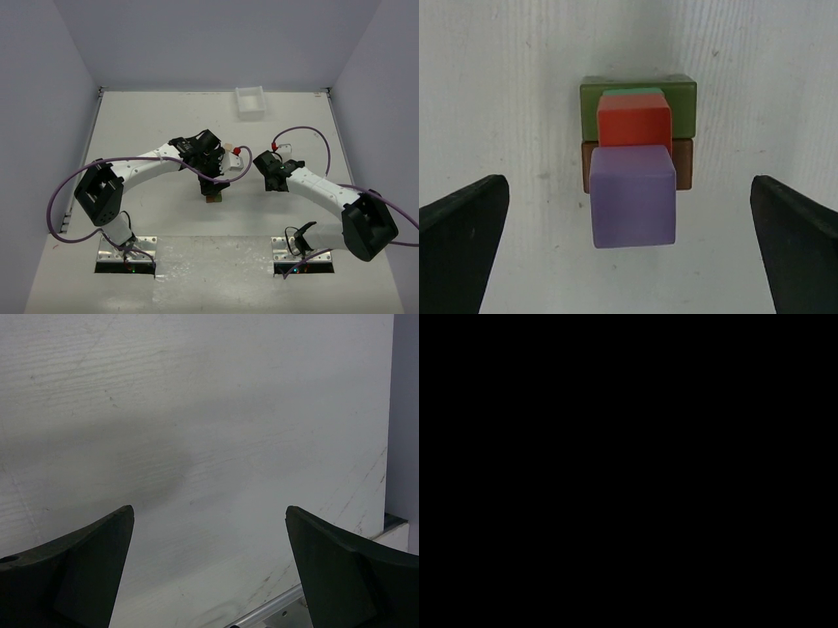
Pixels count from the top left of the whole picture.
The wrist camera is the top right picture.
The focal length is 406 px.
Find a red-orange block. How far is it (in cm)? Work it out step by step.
Location: (634, 122)
Opposite edges: (598, 121), (672, 121)
Size in pixels = 672 - 598 = 74 px
Actual size ~ 3.0 cm
Depth = focal length * actual size / size in pixels = 406 * 3.0 / 74 = 16.5 cm
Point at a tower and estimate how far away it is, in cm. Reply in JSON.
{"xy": [633, 195], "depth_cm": 14.5}
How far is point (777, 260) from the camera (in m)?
0.117
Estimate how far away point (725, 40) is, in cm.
23.0
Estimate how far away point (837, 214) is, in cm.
10.0
